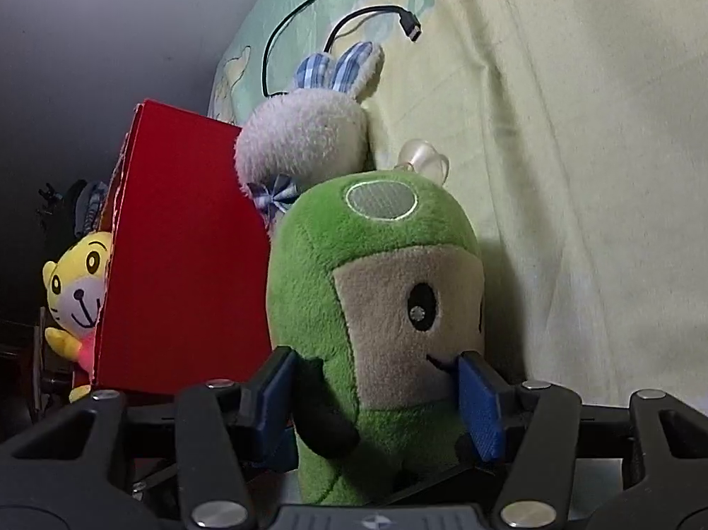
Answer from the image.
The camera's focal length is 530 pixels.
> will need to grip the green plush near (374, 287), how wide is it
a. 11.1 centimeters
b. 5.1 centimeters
b
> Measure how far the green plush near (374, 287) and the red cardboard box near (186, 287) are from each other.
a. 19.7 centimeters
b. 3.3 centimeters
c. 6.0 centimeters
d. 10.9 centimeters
a
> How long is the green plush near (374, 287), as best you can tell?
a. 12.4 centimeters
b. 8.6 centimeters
b
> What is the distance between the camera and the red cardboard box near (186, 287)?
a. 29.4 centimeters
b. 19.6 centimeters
a
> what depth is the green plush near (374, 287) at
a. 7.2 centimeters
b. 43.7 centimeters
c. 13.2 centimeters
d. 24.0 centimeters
c
